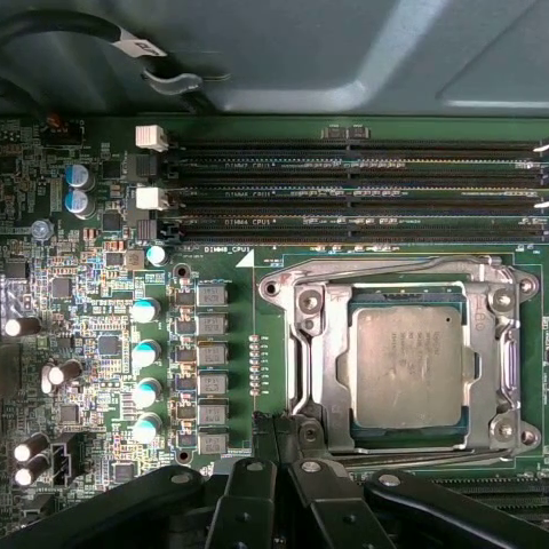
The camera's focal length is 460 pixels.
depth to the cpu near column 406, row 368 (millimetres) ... 160
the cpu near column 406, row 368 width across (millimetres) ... 41
